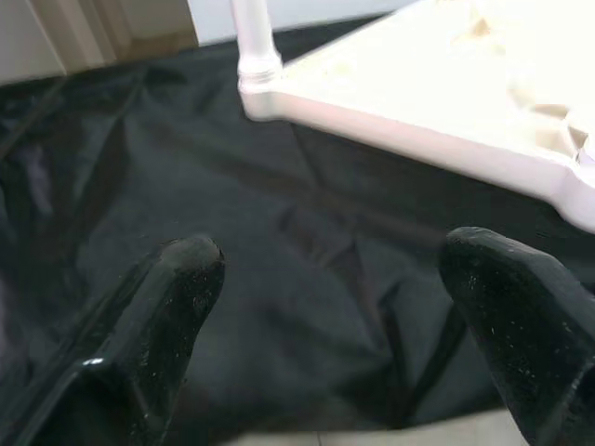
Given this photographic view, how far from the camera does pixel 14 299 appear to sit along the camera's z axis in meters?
0.211

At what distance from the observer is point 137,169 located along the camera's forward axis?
0.302m

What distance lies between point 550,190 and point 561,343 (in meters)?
0.208

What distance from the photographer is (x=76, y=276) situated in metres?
0.218

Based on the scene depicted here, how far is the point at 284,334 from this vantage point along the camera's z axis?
0.581 feet

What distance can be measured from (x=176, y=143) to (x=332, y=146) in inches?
5.34

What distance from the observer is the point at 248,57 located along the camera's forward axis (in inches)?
13.03

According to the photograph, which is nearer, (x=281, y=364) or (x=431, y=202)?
(x=281, y=364)

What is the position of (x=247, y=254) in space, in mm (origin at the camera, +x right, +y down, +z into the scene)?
(-31, 18, 215)

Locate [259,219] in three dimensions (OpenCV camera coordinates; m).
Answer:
(-0.027, -0.001, 0.237)

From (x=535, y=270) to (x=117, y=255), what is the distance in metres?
0.222

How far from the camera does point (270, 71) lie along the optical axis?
1.112 feet

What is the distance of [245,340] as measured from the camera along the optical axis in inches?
6.95

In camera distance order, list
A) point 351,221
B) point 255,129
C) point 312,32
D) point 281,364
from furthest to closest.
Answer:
point 312,32 > point 255,129 > point 351,221 > point 281,364

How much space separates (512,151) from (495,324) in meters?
0.198

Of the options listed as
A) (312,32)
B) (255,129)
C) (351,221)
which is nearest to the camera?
(351,221)

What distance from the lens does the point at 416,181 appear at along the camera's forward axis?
0.254m

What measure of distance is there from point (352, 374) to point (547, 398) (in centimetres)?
10.8

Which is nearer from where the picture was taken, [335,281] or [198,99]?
[335,281]

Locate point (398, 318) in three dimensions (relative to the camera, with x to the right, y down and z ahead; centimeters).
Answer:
(4.5, 4.5, 17.8)

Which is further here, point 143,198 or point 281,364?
point 143,198

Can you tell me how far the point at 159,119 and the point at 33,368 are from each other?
0.255 m

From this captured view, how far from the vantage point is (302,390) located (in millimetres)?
161
